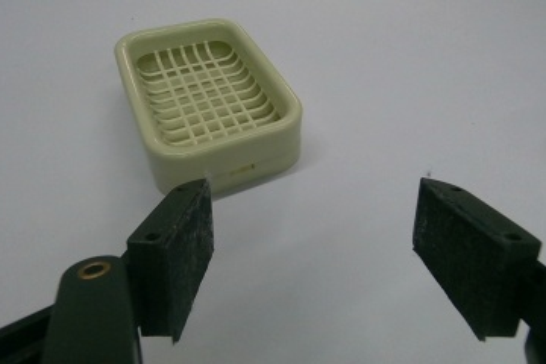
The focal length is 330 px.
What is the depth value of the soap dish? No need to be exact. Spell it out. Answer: Twenty centimetres.
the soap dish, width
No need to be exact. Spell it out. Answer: Eight centimetres.
